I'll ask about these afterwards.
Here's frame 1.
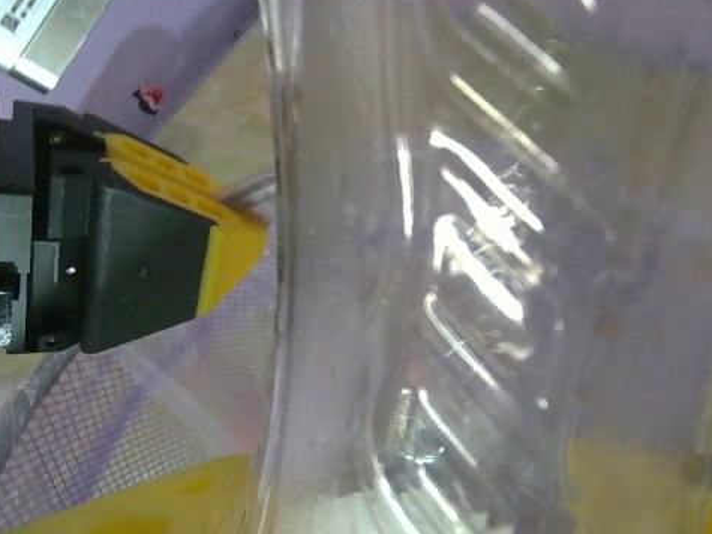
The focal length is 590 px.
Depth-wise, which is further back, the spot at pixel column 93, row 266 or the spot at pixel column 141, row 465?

the spot at pixel column 141, row 465

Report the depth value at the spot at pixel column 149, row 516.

roughly 7.6 cm

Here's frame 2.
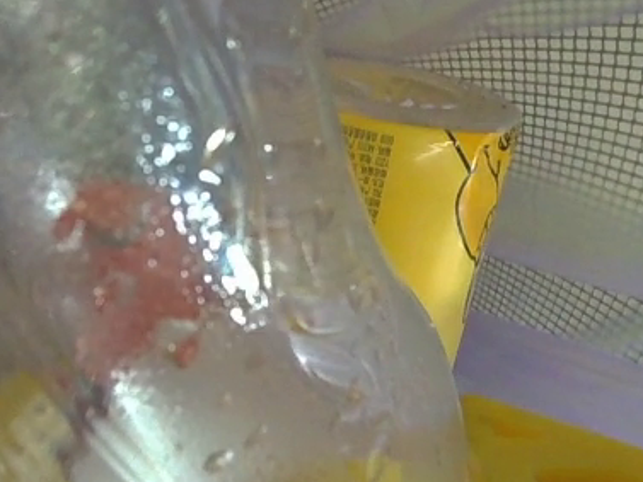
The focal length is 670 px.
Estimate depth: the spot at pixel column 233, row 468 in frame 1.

roughly 8.7 cm

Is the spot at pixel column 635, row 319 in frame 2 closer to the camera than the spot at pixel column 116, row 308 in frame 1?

no

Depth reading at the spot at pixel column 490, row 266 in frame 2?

roughly 36.1 cm

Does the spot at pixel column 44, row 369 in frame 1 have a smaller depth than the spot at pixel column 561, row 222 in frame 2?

yes

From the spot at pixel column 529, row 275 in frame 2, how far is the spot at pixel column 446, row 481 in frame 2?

roughly 30.6 cm

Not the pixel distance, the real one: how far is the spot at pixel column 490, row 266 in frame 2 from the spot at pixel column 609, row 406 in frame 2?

roughly 8.6 cm

